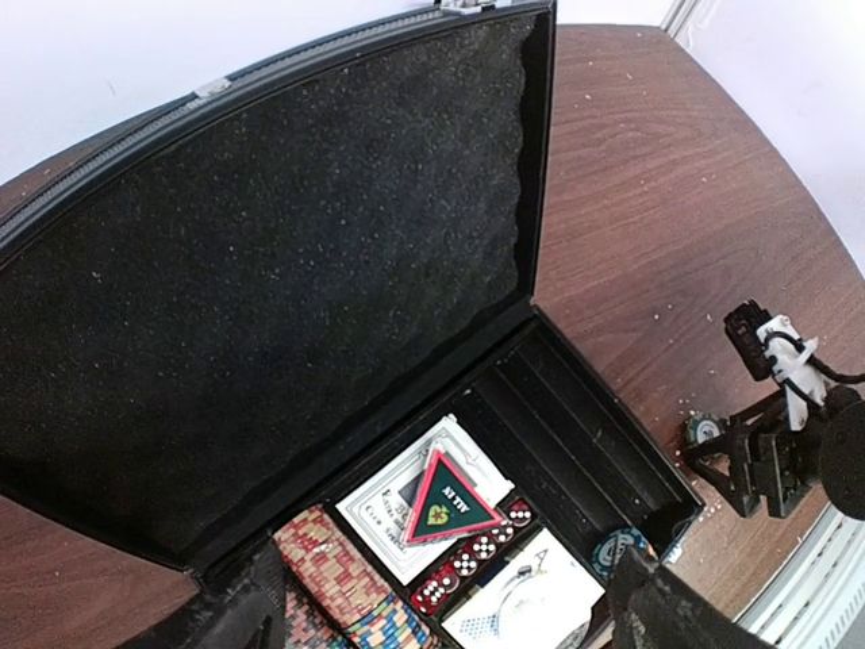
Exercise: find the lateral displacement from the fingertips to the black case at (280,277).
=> For the black case: 6.8 cm to the left.
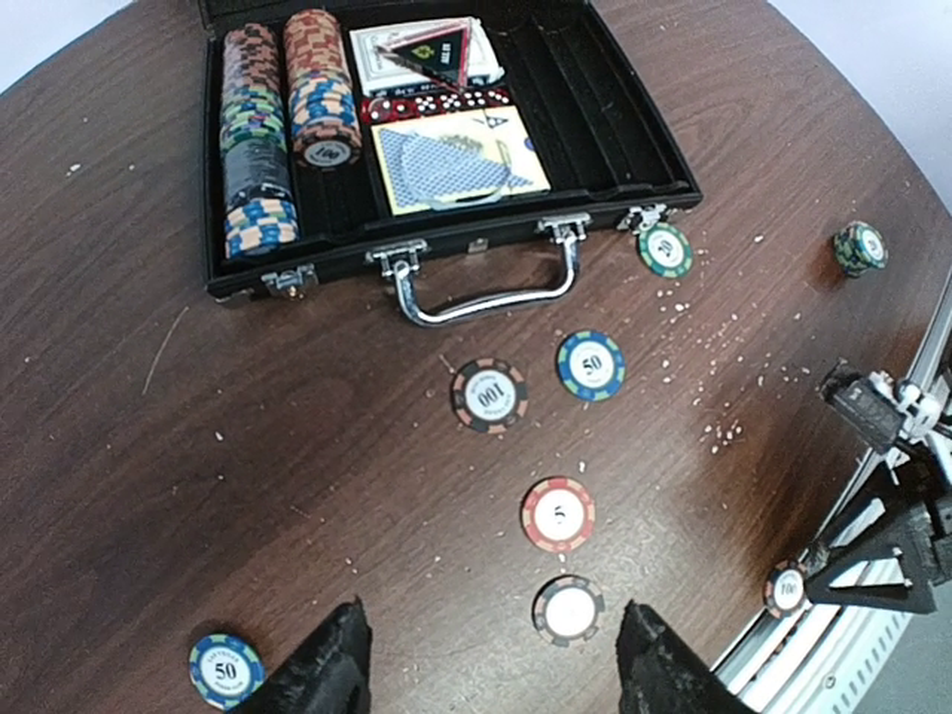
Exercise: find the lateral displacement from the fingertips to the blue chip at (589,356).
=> For the blue chip at (589,356): 5.4 cm to the right.
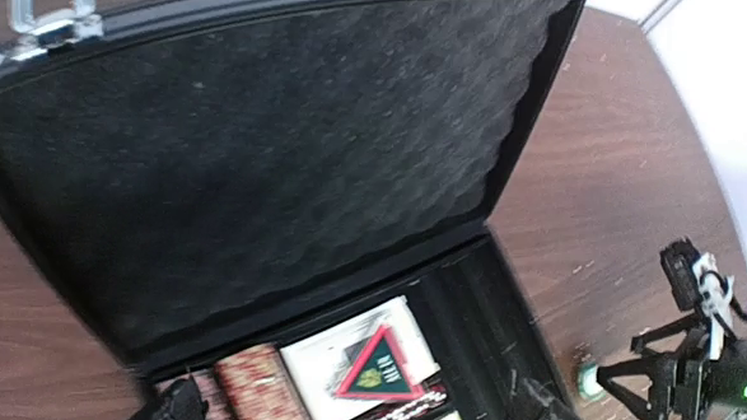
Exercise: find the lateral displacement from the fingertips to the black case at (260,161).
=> For the black case: 4.3 cm to the left.
